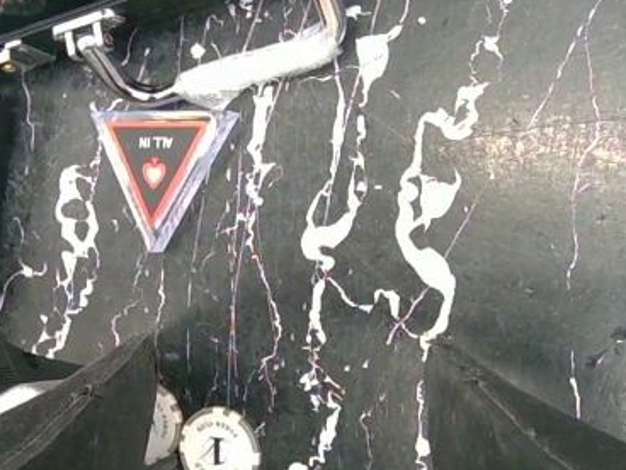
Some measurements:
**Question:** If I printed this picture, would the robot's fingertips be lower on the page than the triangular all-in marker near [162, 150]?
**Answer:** yes

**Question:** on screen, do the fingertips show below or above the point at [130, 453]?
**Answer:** above

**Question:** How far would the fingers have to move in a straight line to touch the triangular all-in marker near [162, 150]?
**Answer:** 16.9 centimetres

